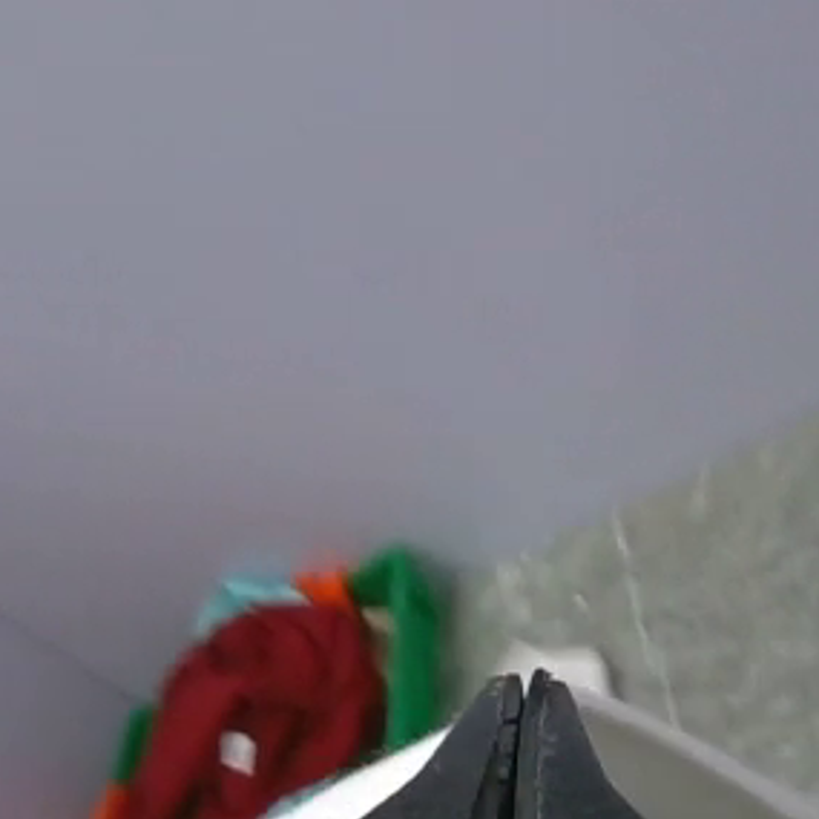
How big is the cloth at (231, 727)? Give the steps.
True size ≈ 23.2 cm
Opposite edges: (128, 790), (369, 644)
Apparent size = √((369 − 128)² + (790 − 644)²) = 282 px
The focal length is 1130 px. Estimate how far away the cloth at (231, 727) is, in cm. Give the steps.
Depth = focal length × true size ÷ apparent size = 1130 × 23.2 ÷ 282 = 93.0 cm
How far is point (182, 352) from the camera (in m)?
0.856
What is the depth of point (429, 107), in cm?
70.6
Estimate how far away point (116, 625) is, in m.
1.115
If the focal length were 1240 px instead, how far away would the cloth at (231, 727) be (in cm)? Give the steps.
Depth = focal length × true size ÷ apparent size = 1240 × 23.2 ÷ 282 = 102.0 cm
